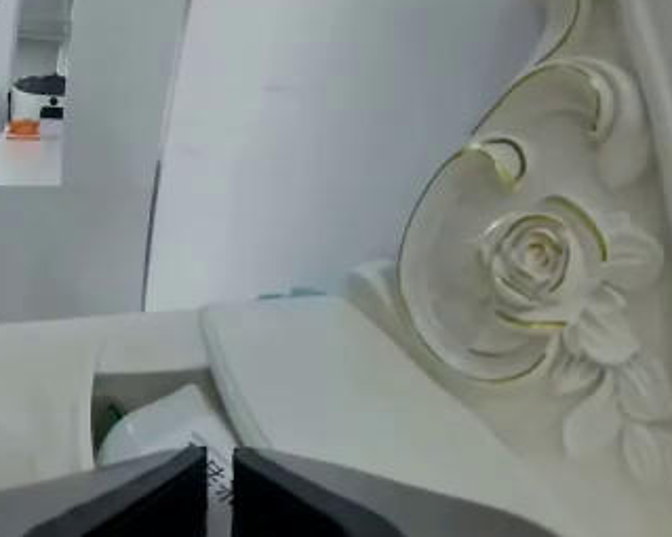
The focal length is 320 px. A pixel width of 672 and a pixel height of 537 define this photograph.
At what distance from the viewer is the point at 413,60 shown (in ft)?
0.846

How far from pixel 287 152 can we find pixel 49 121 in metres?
1.790

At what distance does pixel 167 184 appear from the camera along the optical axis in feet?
2.192

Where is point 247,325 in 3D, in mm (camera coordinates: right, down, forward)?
(-53, 35, 189)

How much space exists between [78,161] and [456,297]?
77.8 centimetres

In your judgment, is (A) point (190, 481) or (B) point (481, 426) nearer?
(A) point (190, 481)

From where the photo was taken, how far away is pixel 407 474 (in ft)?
0.448

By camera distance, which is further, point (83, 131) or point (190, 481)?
point (83, 131)

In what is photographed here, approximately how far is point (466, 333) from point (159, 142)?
76.6 cm

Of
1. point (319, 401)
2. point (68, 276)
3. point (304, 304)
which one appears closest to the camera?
point (319, 401)

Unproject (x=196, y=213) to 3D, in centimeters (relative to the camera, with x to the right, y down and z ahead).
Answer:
(-25.4, -10.7, 55.2)

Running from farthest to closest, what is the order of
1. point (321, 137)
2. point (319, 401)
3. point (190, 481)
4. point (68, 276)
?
point (68, 276), point (321, 137), point (319, 401), point (190, 481)

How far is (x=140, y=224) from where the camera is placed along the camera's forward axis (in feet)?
2.376

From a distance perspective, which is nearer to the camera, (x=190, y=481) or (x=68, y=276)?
(x=190, y=481)

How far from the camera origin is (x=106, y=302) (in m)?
0.750

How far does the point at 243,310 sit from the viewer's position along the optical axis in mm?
201

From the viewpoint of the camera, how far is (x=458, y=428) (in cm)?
18.1

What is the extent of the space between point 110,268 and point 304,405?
822 mm

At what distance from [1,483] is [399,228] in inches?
13.33

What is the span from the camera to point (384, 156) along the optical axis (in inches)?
11.23

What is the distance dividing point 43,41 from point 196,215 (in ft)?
15.032

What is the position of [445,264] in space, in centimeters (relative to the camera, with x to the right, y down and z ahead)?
(6.8, -0.3, 20.7)

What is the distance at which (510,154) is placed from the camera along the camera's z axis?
0.178 meters
